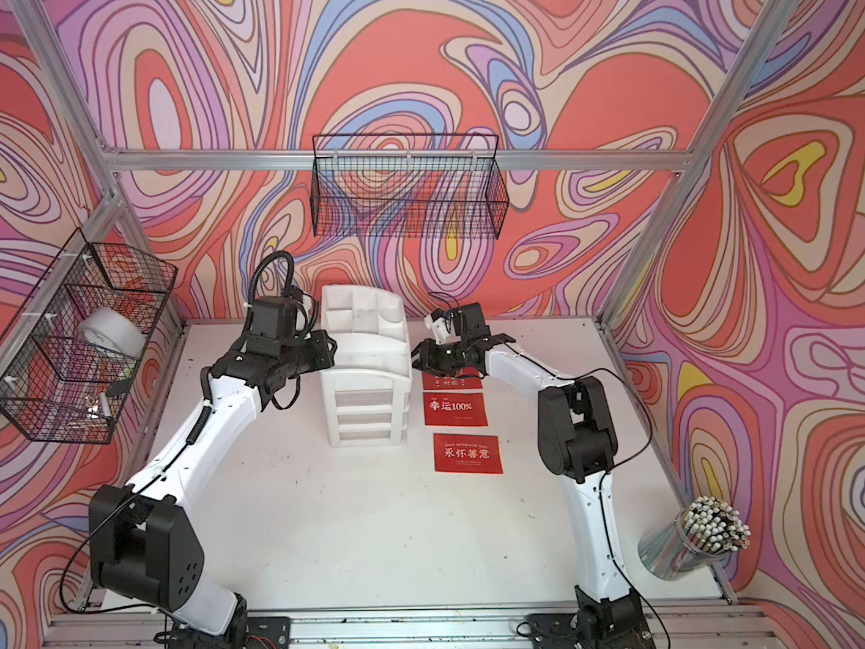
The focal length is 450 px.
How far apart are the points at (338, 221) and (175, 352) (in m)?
0.565
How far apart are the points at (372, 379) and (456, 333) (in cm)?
22.0
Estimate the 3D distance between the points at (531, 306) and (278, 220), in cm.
71.8
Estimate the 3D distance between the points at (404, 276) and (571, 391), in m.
0.610
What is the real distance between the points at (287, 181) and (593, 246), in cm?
74.5
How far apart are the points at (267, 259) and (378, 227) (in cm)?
50.0
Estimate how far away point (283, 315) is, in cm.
63.9
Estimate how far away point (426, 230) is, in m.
1.072
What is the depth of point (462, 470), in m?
0.966
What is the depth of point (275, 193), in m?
0.992
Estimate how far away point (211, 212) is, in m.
1.023
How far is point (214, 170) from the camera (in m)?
0.953
